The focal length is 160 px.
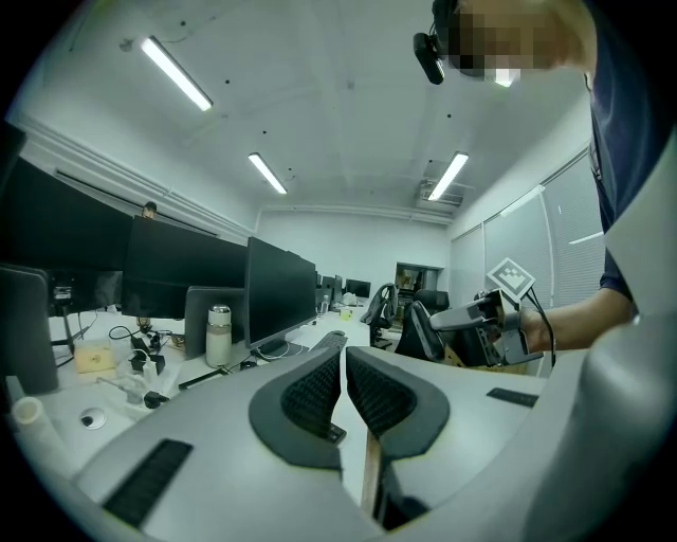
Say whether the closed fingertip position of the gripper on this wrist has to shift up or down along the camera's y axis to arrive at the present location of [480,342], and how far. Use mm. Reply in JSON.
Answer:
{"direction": "down", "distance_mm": 63}

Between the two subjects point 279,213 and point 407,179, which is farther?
point 279,213

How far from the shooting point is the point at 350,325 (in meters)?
1.32

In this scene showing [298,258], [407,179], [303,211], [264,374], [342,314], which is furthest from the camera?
[303,211]

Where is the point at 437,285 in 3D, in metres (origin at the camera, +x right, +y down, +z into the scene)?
(2.482, 0.405, 3.642)

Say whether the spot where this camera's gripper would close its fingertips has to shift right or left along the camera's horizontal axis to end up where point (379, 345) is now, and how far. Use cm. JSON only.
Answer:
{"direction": "right", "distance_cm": 33.6}

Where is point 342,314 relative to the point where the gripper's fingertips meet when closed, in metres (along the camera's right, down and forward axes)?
(0.024, 0.396, 1.420)

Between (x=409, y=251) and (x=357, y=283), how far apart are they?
1.48 m

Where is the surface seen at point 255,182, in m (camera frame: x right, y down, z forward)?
(-2.147, -2.235, 3.542)

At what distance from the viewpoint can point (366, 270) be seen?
3.67 metres

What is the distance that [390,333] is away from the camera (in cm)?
333.3

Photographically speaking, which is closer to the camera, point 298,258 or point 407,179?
point 298,258

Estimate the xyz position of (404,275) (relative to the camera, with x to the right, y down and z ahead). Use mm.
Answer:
(1654, 164, 3845)

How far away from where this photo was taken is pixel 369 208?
3617 mm

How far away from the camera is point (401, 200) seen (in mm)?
3679

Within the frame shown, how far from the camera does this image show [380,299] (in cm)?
142.7

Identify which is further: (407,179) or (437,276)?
(437,276)

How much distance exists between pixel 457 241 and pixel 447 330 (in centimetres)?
372.3

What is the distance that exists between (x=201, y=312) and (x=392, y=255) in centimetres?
367.2

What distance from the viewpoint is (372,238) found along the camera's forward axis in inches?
147.51

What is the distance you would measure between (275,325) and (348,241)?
3.44m

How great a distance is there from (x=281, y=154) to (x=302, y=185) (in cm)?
112.9

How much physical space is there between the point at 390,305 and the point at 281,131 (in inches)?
126.31

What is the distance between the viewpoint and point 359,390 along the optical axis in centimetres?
8.7

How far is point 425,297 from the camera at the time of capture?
4.673ft

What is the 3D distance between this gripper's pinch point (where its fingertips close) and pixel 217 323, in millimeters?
507

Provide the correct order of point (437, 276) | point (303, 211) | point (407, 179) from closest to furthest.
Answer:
point (407, 179), point (437, 276), point (303, 211)
